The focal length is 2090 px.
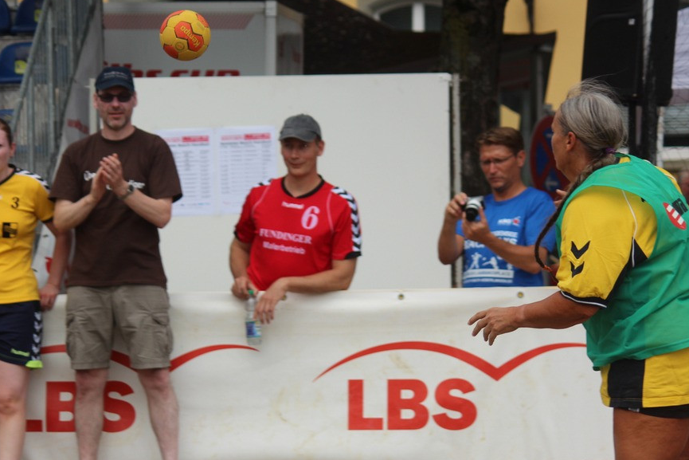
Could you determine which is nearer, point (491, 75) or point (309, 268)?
point (309, 268)

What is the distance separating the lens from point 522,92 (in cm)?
2869

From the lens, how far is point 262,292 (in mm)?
11912

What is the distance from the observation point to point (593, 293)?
7176mm

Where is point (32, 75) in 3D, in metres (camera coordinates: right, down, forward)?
(-2.35, -1.16, 15.74)

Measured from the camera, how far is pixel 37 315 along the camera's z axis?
11733mm

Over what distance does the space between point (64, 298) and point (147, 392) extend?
0.78 metres

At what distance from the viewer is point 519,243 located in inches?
475

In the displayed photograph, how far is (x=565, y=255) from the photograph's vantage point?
7315mm

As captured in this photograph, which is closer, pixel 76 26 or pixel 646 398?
pixel 646 398

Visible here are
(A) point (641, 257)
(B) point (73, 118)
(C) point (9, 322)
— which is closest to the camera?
(A) point (641, 257)

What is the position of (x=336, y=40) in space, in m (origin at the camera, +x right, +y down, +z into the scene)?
(-0.10, -2.31, 25.52)

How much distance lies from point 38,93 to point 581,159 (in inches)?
369

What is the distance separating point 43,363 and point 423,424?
2240mm

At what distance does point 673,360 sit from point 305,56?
18.2 meters

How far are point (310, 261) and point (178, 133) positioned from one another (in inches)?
189

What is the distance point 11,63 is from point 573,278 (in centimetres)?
1250

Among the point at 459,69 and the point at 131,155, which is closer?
the point at 131,155

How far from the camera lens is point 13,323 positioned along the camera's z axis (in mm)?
11420

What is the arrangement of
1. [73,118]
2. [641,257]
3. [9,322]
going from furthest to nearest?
[73,118], [9,322], [641,257]

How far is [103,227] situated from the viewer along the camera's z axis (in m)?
11.5

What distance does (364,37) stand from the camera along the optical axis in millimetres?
25728

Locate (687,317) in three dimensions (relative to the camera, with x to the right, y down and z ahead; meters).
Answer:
(1.21, 0.31, 7.37)
